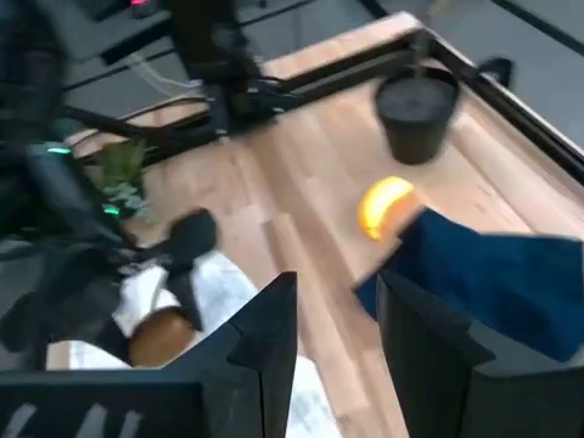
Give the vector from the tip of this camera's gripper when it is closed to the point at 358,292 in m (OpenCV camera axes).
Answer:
(0.065, 0.068, 0.356)

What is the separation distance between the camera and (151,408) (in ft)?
0.118

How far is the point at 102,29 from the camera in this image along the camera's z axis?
96.9 cm

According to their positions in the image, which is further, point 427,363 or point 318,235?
point 318,235

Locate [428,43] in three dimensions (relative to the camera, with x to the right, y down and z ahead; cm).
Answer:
(25.5, -32.7, 72.4)

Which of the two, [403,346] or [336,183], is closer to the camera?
[403,346]

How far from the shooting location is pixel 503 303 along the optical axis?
407mm

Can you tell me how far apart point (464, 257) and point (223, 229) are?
328 millimetres

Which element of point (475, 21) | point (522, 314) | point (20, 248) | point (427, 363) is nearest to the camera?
point (427, 363)

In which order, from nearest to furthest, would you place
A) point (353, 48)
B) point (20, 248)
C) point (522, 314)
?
point (20, 248) → point (522, 314) → point (353, 48)

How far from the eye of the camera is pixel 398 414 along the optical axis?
0.382 meters

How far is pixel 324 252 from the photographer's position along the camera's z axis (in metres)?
0.516

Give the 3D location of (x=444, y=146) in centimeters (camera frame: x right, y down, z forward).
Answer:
(22.9, -10.8, 58.3)

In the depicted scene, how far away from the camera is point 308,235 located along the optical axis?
1.765 ft

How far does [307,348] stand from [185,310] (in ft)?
0.537

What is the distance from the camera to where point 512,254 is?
1.457 ft

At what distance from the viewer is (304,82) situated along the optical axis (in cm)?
73.8

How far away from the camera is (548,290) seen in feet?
1.369

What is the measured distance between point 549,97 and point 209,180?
1.757m

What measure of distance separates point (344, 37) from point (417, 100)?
369 millimetres

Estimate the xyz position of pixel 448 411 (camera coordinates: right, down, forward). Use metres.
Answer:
(0.026, 0.032, 0.064)

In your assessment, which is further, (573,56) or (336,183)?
(573,56)

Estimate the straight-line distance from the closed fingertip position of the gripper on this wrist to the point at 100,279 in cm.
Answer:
21.5

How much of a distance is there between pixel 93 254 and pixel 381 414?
303 millimetres

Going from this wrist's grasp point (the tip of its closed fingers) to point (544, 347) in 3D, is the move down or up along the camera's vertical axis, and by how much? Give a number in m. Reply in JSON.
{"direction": "down", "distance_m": 0.104}

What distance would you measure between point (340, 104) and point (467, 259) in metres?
0.381

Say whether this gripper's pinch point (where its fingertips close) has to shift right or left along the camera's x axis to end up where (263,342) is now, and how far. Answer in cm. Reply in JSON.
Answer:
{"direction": "left", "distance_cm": 1.9}
